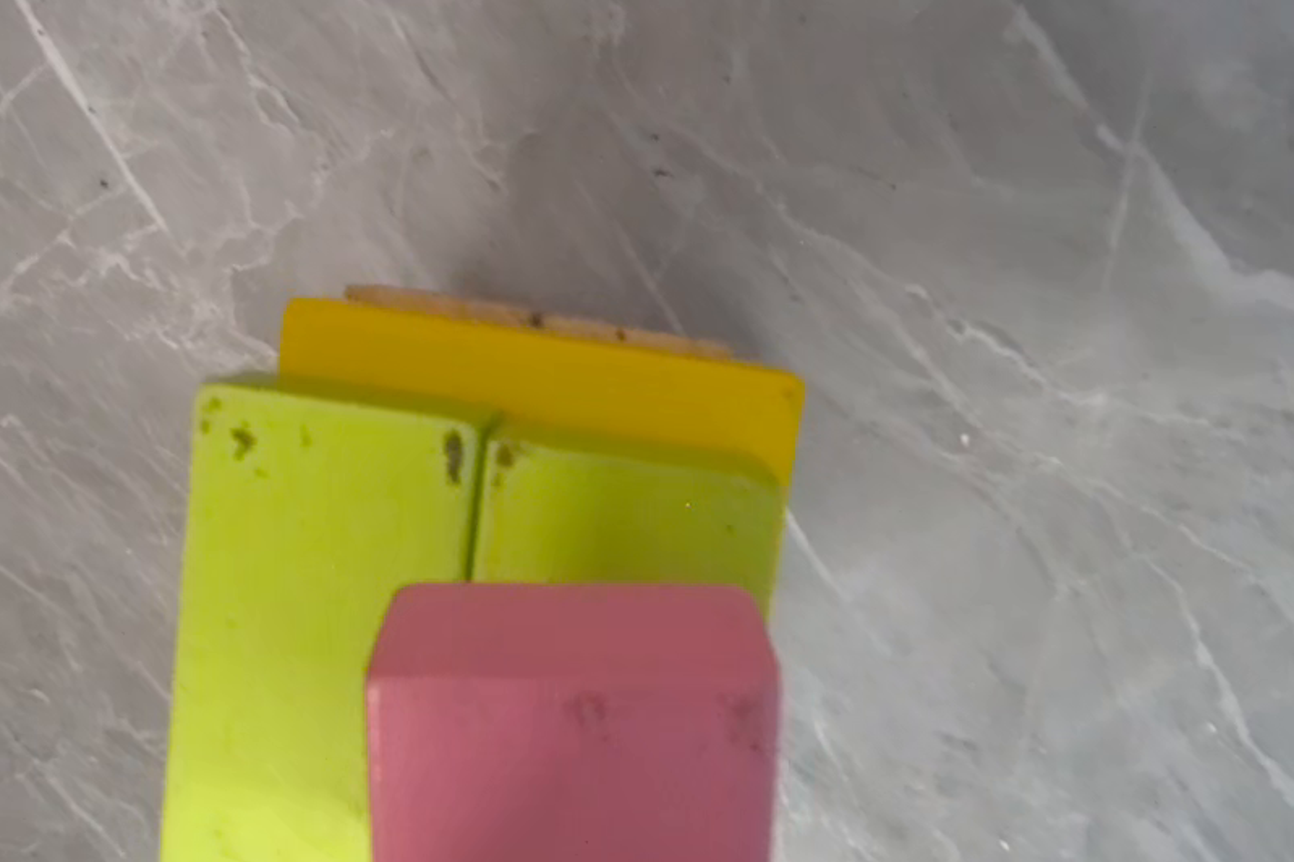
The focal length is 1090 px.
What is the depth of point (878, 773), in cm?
18.6
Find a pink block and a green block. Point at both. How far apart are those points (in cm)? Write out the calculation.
Pink block: at (569, 707), depth ≈ 7.4 cm
Green block: at (591, 511), depth ≈ 11.0 cm
Difference across the image ≈ 0.9 cm
Depth difference = 11.0 - 7.4 = 3.6 cm
Total distance = √(difference across the image² + depth difference²) = √(0.9² + 3.6²) = 3.7 cm
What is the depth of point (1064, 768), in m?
0.18
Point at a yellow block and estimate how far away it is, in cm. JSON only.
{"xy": [332, 485], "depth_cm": 11.2}
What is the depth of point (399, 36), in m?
0.18
